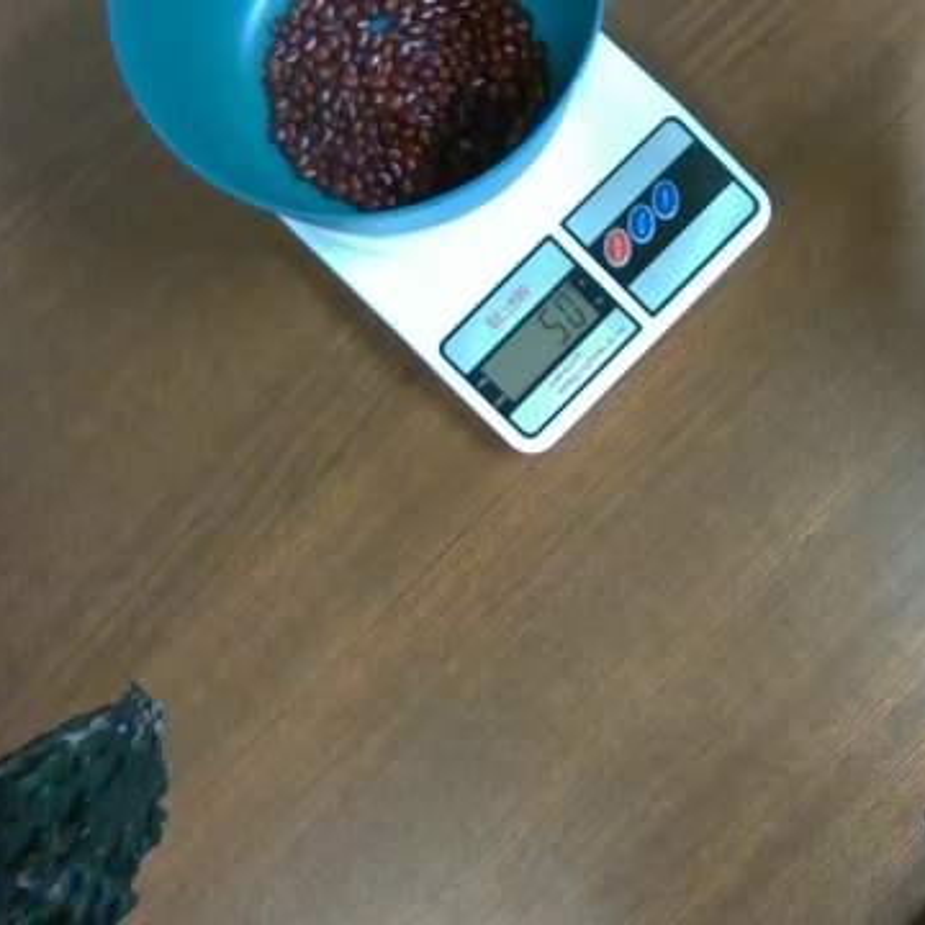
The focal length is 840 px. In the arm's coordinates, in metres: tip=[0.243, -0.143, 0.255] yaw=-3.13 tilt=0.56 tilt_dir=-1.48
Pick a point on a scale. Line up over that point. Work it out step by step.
Scale: at (530, 294)
Where the gripper would land: (589, 606)
Error right in the picture ≈ -0.026 m
Error up in the picture ≈ 0.129 m
Picture right, in the arm's axes = (cos(yaw), sin(yaw)) = (cos(-3.13), sin(-3.13)) = (-1.000, -0.012)
Picture up, in the arm's axes = (-sin(yaw), cos(yaw)) = (0.012, -1.000)
Move = error right · picture right + error up · picture up = -0.026 · (-1.000, -0.012) + 0.129 · (0.012, -1.000) = (0.028, -0.129) m
Goal = tip + move = (0.243, -0.143) + (0.028, -0.129) = (0.271, -0.272) m
Distance to move = √(0.028² + (-0.129)²) = 0.132 m
Lined up before the move (within 0.02 m)? 0.132 ≥ 0.02, so no
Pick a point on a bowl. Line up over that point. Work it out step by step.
Bowl: at (188, 42)
Where the gripper would land: (589, 606)
Error right in the picture ≈ -0.149 m
Error up in the picture ≈ 0.208 m
Picture right, in the arm's axes = (cos(yaw), sin(yaw)) = (cos(-3.13), sin(-3.13)) = (-1.000, -0.012)
Picture up, in the arm's axes = (-sin(yaw), cos(yaw)) = (0.012, -1.000)
Move = error right · picture right + error up · picture up = -0.149 · (-1.000, -0.012) + 0.208 · (0.012, -1.000) = (0.151, -0.206) m
Goal = tip + move = (0.243, -0.143) + (0.151, -0.206) = (0.394, -0.349) m
Distance to move = √(0.151² + (-0.206)²) = 0.255 m
Lined up before the move (within 0.02 m)? 0.255 ≥ 0.02, so no
